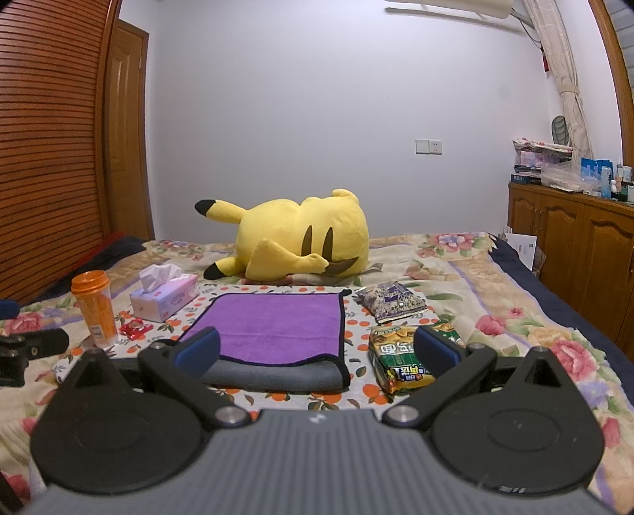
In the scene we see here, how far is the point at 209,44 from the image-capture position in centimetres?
159.5

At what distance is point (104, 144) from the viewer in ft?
2.881

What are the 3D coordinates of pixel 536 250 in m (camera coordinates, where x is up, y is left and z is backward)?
(0.049, -1.263, -1.360)

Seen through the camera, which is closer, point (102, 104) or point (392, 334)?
point (392, 334)

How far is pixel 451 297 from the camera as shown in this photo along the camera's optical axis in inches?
25.59

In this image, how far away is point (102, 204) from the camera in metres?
0.923

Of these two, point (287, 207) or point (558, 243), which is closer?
point (287, 207)

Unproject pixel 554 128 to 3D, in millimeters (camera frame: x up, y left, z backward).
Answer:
(929, -1686, -1425)

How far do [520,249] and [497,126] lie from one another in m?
0.843

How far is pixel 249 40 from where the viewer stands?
1575mm

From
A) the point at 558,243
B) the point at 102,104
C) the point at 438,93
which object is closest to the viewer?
the point at 102,104

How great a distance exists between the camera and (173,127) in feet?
5.918

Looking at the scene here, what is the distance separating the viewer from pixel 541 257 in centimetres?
131.0

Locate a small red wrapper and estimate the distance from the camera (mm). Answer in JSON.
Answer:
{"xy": [134, 327], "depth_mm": 497}

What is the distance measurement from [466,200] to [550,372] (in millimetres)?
1958

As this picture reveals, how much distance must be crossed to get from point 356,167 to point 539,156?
1.199 metres

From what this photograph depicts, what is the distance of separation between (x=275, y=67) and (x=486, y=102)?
1431 millimetres

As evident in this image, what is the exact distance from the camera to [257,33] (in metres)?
1.555
